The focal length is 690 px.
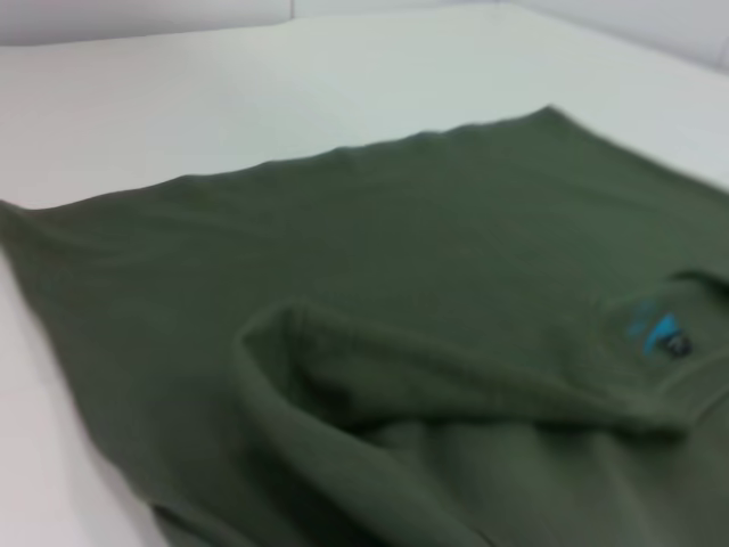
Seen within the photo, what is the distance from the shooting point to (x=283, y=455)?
0.291m

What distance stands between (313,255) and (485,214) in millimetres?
141

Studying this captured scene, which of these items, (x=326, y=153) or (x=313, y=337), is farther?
(x=326, y=153)

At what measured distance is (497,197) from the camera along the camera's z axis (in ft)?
1.750

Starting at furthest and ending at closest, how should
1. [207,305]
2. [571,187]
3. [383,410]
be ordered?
[571,187], [207,305], [383,410]

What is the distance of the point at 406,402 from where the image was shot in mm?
327

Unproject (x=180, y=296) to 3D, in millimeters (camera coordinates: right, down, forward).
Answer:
(-100, 11, 396)

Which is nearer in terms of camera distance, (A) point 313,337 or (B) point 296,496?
(B) point 296,496

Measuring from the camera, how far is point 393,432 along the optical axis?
0.318 metres

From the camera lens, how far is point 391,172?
1.831 feet

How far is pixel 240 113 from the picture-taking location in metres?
0.646

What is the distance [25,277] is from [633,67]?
758mm

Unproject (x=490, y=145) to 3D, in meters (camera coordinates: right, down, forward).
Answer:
(0.119, -0.119, 0.621)

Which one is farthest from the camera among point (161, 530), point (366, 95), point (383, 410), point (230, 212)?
point (366, 95)

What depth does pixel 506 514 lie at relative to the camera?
287 mm

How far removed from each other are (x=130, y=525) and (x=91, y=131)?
0.404 meters

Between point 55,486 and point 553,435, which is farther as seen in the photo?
point 553,435

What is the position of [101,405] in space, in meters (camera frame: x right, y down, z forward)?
(-0.117, 0.058, 0.320)

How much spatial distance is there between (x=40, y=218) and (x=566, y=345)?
338 mm

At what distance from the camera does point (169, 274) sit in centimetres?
41.5

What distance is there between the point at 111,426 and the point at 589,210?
37.5 cm

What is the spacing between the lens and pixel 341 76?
0.759m
